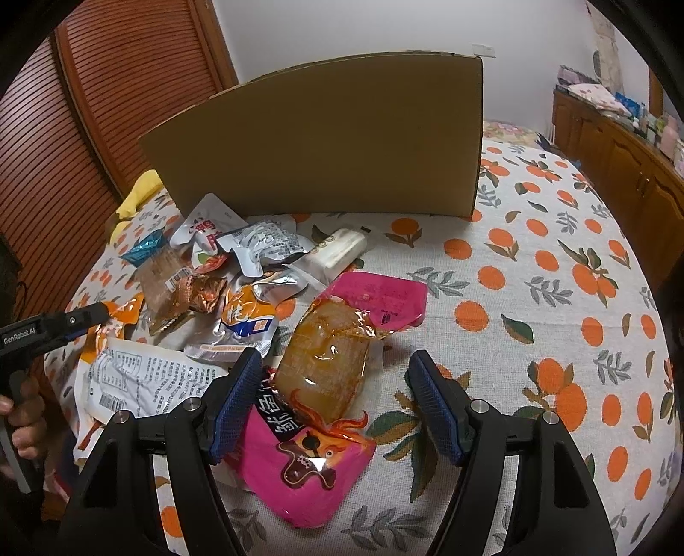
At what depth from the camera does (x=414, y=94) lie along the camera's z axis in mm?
121

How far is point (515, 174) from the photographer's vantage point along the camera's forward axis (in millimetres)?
216

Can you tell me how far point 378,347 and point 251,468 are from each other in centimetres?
8.5

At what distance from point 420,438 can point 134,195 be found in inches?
31.09

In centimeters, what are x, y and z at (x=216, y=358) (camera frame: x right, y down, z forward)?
(-6.7, 4.2, 13.3)

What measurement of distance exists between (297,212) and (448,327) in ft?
0.529

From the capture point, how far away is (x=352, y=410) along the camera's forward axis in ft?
0.356

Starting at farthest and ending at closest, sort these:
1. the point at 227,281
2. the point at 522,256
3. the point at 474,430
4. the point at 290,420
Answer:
the point at 227,281
the point at 522,256
the point at 290,420
the point at 474,430

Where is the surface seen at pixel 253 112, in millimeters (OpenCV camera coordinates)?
(-58, -122, 152)

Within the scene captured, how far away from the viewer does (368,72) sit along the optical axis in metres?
0.116

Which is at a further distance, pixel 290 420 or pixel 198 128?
pixel 198 128

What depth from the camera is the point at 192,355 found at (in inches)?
5.46

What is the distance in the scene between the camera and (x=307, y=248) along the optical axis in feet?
0.613

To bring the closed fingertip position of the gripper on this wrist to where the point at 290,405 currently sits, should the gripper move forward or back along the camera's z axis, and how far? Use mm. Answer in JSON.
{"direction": "back", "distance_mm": 34}

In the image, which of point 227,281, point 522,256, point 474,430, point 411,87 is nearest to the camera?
point 474,430

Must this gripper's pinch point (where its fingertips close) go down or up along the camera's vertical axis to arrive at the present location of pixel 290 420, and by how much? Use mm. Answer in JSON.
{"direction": "down", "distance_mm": 18}

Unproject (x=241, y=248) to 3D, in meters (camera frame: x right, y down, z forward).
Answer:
(-0.067, -0.025, 0.180)

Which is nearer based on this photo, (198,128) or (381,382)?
(381,382)

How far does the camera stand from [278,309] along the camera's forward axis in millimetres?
163

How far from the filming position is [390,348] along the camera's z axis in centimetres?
13.1

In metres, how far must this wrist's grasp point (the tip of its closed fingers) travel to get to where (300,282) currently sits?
0.059

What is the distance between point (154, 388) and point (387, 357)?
0.134 meters

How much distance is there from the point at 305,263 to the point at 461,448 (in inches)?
5.34

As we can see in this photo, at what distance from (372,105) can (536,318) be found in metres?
0.161

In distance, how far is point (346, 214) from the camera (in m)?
0.214

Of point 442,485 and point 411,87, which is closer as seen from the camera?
point 442,485

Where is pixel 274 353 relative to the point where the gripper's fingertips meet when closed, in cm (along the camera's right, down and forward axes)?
(-3.5, 0.2, 1.2)
